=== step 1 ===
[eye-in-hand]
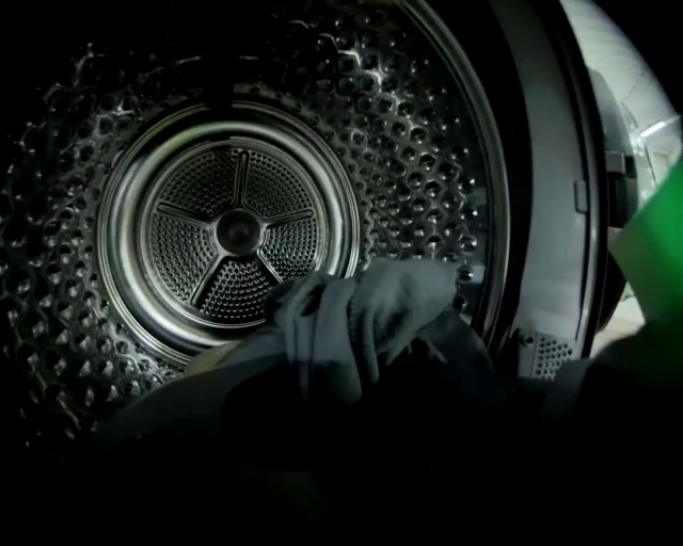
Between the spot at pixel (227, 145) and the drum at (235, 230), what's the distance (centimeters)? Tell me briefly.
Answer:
Just about 18.9 centimeters.
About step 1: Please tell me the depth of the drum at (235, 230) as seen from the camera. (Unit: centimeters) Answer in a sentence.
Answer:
The drum at (235, 230) sits about 29.0 centimeters away.
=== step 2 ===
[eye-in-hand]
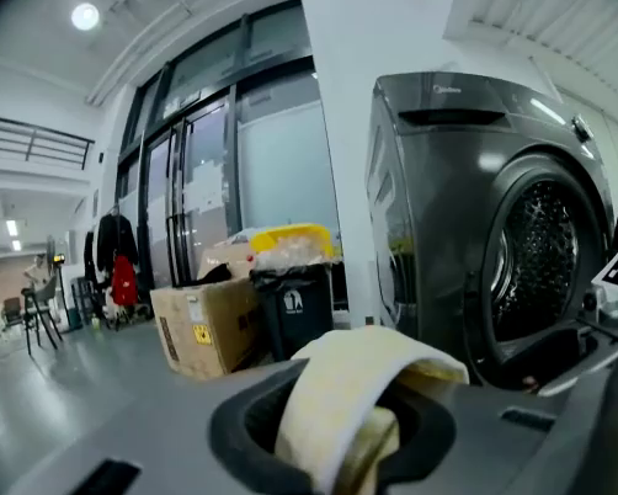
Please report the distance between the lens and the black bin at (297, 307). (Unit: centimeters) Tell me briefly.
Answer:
82.1 centimeters, roughly.
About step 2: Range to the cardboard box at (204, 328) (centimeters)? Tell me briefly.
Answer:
Roughly 68.4 centimeters from the viewpoint.
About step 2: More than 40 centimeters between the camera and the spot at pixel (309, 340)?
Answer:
Yes.
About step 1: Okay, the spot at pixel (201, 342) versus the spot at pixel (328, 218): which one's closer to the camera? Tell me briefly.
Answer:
The spot at pixel (201, 342), I think.
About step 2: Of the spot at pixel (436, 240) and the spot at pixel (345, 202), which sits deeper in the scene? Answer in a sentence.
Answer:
It's the spot at pixel (345, 202).
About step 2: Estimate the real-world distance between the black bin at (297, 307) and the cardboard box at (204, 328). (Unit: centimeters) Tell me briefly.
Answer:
About 41.3 centimeters.
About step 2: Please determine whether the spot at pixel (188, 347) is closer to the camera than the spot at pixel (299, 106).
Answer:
Yes.
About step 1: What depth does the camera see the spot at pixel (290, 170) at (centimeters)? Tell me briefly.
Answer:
32.9 centimeters, roughly.
